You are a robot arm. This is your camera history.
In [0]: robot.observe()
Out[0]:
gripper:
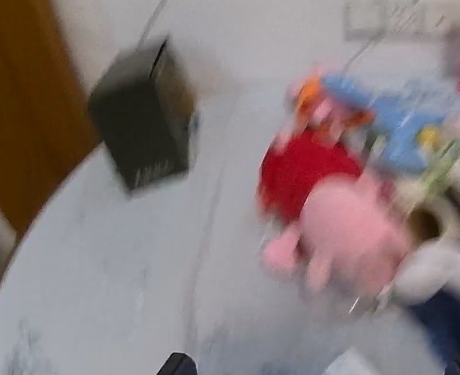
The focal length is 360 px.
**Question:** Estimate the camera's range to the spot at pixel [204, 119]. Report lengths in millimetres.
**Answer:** 714 millimeters.

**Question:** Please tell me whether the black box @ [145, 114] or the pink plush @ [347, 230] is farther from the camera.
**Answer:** My answer is the black box.

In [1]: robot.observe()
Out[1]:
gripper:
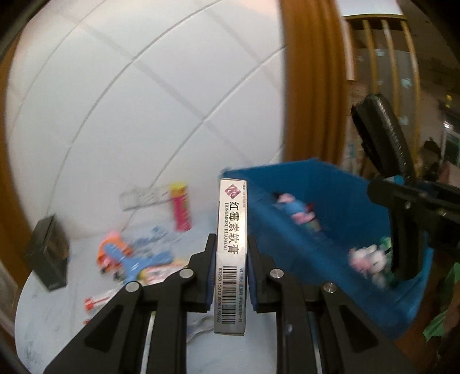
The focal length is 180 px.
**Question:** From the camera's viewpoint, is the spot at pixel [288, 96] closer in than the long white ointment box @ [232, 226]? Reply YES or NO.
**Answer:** NO

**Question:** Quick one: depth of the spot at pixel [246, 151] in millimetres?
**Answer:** Estimated at 861 millimeters.

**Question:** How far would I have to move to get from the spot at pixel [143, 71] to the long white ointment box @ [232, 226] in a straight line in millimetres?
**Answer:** Close to 735 millimeters.

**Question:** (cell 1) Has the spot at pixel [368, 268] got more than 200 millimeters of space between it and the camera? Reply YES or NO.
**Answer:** YES

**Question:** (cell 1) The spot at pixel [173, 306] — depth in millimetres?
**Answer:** Around 57 millimeters.

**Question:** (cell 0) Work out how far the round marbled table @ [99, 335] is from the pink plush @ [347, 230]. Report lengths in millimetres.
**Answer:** They're about 302 millimeters apart.

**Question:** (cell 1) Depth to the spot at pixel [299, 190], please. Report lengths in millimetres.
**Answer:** About 696 millimeters.

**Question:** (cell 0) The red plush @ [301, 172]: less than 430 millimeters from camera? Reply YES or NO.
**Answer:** YES

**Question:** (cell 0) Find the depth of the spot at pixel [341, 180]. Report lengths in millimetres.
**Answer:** About 315 millimeters from the camera.

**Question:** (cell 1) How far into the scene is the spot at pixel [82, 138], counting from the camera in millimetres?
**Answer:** Its depth is about 507 millimeters.

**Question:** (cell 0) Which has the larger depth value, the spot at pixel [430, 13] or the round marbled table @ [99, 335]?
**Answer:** The spot at pixel [430, 13], by depth.

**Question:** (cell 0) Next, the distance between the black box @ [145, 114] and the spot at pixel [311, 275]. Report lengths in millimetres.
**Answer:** It's about 348 millimeters.

